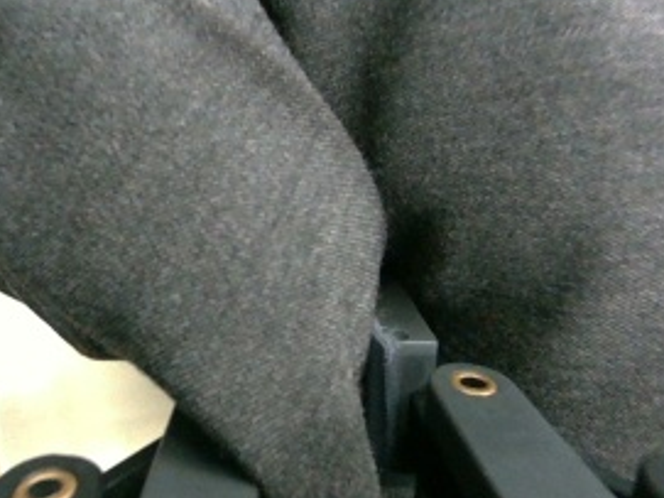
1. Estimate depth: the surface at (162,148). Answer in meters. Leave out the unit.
0.065
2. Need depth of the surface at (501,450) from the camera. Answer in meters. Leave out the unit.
0.063
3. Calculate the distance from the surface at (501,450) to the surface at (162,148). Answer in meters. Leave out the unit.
0.054
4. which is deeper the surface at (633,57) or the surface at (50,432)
surface at (50,432)
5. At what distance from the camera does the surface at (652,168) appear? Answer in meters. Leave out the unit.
0.087
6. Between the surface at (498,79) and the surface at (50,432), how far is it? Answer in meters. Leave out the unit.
0.213
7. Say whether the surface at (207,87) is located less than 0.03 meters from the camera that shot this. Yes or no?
No.
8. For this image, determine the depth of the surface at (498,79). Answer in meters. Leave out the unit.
0.087
